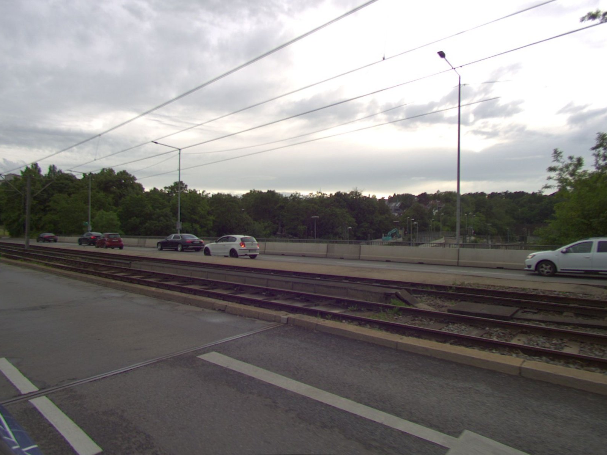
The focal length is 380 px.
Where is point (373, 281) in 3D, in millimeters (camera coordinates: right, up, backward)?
(2520, -1889, -13632)

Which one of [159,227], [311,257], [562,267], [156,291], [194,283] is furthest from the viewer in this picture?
[159,227]

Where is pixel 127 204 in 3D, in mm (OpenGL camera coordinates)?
(-34531, 4390, -73832)

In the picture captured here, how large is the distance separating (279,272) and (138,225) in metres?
64.3

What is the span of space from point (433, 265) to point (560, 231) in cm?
636

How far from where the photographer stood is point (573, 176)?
20.8 meters

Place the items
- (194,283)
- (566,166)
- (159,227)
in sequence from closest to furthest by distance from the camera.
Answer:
(194,283) < (566,166) < (159,227)

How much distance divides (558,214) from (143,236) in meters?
68.0

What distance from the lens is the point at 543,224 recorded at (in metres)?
20.1

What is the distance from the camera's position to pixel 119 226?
7594 centimetres

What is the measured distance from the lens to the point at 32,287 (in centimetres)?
1134

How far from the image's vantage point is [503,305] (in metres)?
8.57

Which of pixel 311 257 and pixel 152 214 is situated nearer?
pixel 311 257

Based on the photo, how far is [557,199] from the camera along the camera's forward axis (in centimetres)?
2193

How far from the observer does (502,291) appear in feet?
37.0

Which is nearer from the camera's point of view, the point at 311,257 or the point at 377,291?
the point at 377,291

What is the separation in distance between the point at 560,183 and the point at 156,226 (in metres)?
67.8

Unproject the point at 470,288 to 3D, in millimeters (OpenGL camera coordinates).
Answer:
(5228, -1845, -11911)

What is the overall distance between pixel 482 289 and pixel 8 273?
18.3 metres

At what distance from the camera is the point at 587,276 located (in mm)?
14121

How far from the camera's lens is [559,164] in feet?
69.4

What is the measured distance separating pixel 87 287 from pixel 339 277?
8583mm

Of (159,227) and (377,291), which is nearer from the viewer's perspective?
(377,291)
